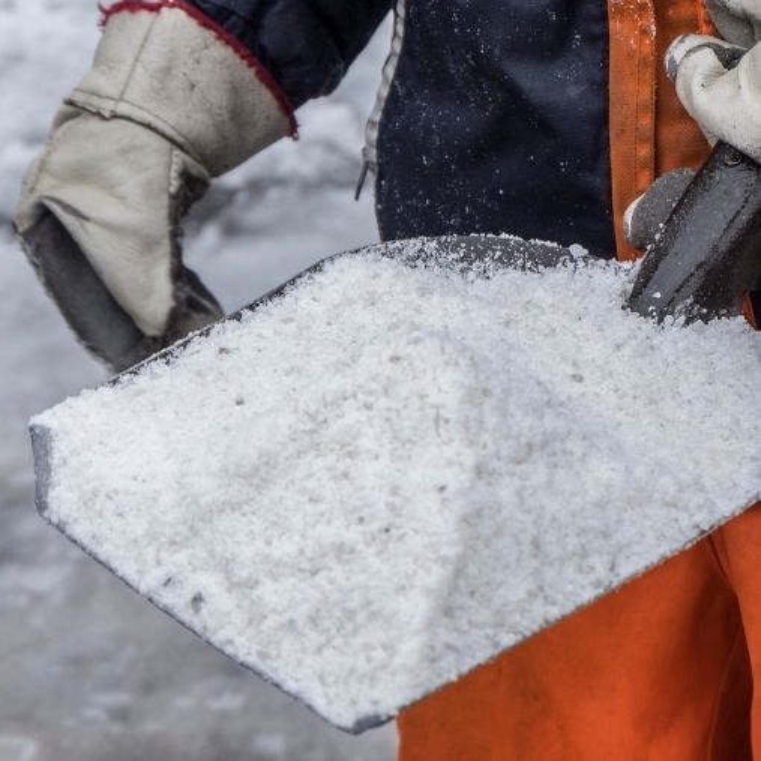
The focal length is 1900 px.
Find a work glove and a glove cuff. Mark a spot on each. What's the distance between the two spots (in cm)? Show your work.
Work glove: at (141, 177), depth ≈ 119.9 cm
Glove cuff: at (185, 83), depth ≈ 119.0 cm
Difference across the image ≈ 6.5 cm
Depth difference = 119.9 − 119.0 = 0.9 cm
Distance = √(difference across the image² + depth difference²) = √(6.5² + 0.9²) = 6.6 cm
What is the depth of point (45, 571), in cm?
144.2
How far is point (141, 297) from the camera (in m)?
1.208
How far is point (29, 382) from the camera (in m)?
1.593
